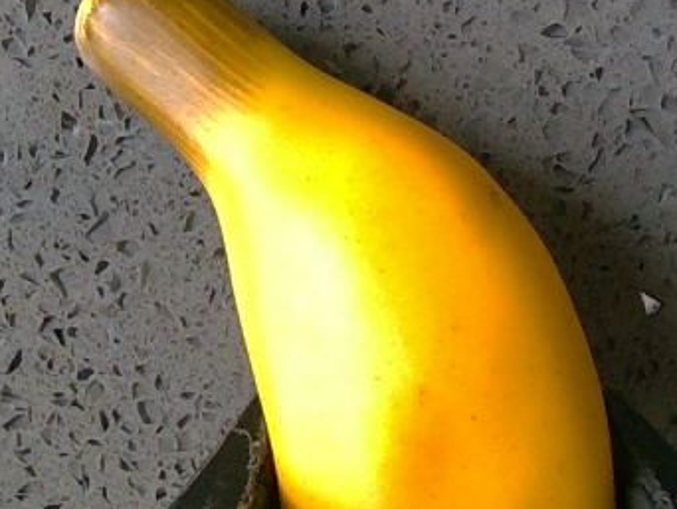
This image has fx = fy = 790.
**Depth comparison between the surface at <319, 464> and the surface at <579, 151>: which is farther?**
Between the surface at <319, 464> and the surface at <579, 151>, the greater distance from the camera belongs to the surface at <579, 151>.

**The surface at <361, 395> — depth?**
The distance between the lens and the surface at <361, 395> is 2.9 in.

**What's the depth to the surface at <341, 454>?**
The estimated depth of the surface at <341, 454> from the camera is 3.0 in.

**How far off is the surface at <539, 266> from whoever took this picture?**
The depth of the surface at <539, 266> is 3.1 in.

